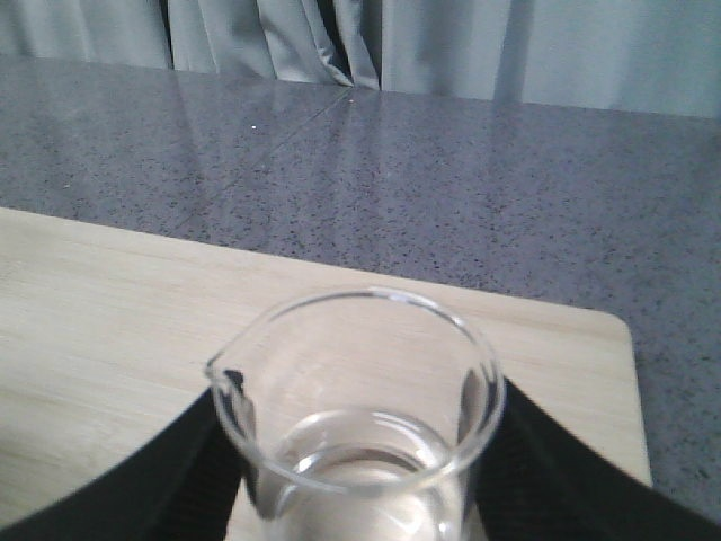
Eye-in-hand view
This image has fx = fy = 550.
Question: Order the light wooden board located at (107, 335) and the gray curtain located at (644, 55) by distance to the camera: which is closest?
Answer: The light wooden board.

